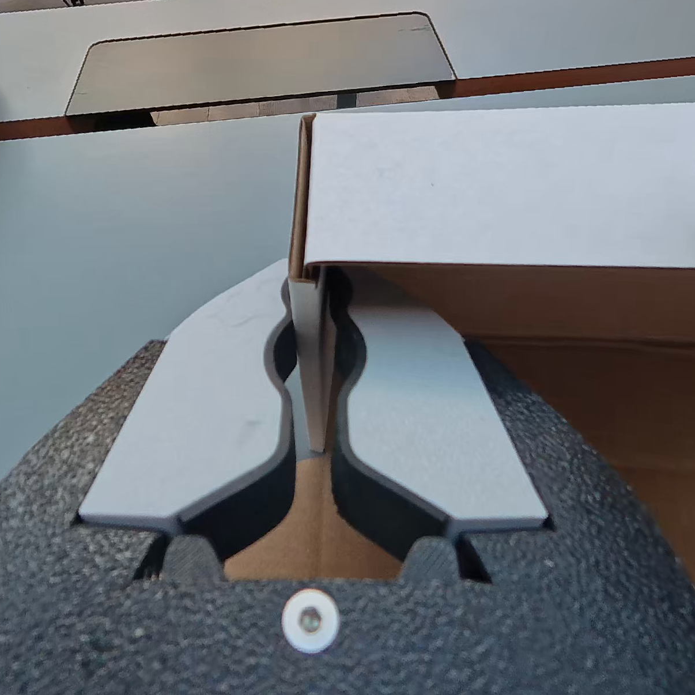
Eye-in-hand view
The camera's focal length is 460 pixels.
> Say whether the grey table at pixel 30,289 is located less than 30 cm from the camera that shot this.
Yes.
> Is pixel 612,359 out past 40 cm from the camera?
No.
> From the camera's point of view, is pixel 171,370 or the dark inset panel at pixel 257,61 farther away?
The dark inset panel at pixel 257,61.
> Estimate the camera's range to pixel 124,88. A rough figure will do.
29 cm.
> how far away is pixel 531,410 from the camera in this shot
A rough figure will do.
8 cm.
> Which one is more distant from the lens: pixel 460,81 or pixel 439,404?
Pixel 460,81.
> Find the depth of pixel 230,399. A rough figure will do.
8 cm.
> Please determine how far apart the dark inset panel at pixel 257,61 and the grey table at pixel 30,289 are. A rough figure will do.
22 cm.
